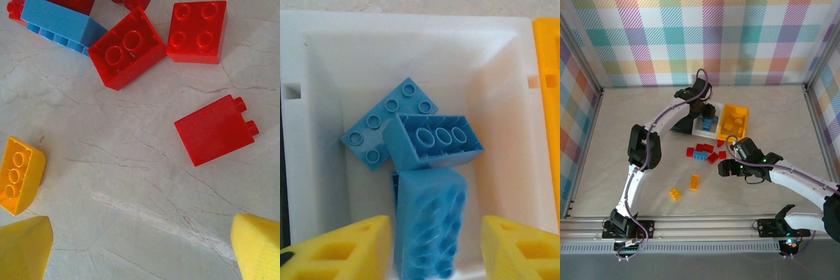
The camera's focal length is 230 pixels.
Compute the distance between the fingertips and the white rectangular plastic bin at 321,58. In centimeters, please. 9.9 centimetres
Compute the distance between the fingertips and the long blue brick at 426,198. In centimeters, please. 1.3 centimetres
